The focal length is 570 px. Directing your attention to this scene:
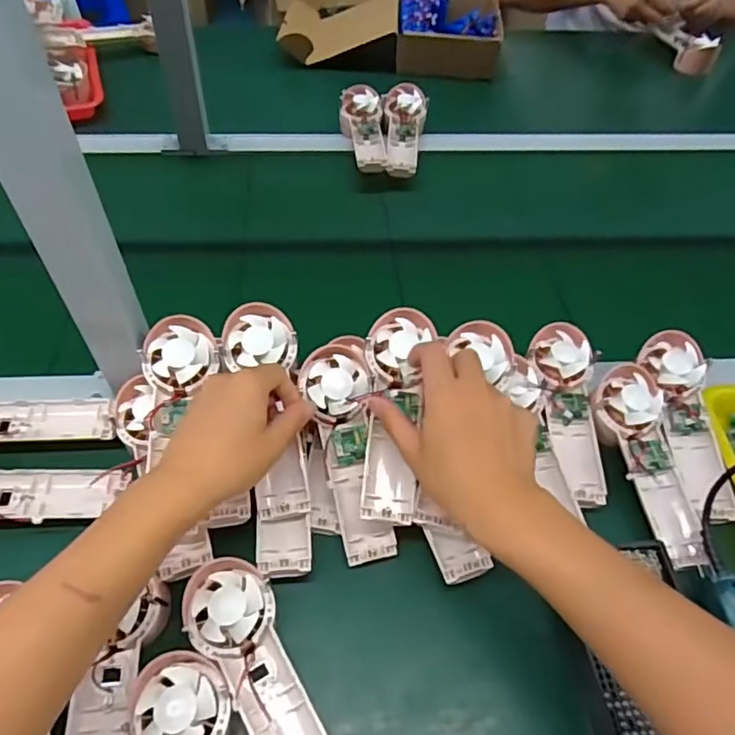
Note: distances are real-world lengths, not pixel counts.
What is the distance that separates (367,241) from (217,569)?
1.521 feet

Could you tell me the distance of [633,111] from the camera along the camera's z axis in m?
1.20

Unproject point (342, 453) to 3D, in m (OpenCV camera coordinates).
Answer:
(-0.021, 0.072, 0.474)

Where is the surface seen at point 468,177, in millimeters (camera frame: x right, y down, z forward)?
(139, -262, 781)

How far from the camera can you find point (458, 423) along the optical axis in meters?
0.40

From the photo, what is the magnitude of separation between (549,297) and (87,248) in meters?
0.49

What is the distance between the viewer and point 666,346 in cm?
56.0

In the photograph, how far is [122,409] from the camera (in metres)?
0.49

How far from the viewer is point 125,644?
1.309 ft

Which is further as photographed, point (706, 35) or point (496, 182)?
point (706, 35)

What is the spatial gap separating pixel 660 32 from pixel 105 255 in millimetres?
1099

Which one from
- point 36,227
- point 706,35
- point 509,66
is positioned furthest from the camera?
point 509,66

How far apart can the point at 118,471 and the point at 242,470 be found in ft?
0.51

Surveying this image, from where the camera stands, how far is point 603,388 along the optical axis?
21.25 inches

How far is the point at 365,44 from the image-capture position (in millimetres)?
940

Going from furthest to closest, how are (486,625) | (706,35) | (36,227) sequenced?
(706,35)
(486,625)
(36,227)

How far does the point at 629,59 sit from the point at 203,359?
115.3cm

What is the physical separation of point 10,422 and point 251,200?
39.4cm

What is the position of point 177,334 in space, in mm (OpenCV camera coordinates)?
(-160, -28, 474)

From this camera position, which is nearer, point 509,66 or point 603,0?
point 603,0

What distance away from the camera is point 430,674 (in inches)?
16.56

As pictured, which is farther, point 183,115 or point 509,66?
point 509,66

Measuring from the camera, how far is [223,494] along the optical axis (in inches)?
14.67
